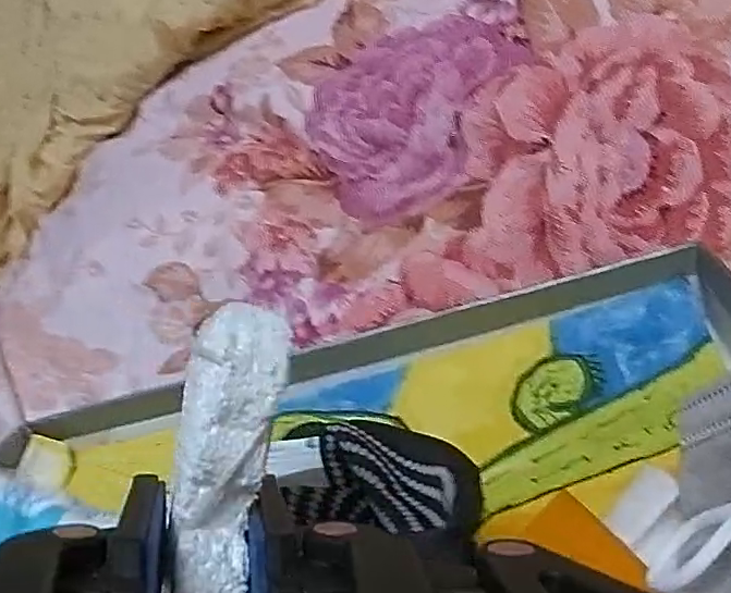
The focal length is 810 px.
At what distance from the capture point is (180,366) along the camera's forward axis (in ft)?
1.415

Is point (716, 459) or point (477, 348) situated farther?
point (477, 348)

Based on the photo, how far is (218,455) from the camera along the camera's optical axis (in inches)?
4.65

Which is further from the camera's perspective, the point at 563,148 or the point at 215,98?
the point at 215,98

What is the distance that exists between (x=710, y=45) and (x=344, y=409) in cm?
25.8

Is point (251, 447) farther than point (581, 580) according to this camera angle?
Yes

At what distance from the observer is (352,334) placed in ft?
1.320

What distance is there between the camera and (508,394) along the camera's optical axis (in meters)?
0.330

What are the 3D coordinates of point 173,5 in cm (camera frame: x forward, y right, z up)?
(52.9, -12.8, 20.5)

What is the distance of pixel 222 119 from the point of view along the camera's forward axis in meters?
0.502

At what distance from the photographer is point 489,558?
90mm

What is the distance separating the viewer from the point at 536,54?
414 millimetres

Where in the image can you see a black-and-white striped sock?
(391,468)

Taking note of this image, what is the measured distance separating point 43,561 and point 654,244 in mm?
339

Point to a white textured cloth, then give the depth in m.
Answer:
[230, 404], 0.120 m

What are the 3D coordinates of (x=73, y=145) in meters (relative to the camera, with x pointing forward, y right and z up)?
(0.579, -0.219, 0.117)

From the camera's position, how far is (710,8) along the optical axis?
37.9 cm

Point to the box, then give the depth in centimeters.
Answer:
[410, 335], 36.6 centimeters

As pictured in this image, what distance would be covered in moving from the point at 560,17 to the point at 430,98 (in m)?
0.086

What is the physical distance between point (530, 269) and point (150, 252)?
223 mm
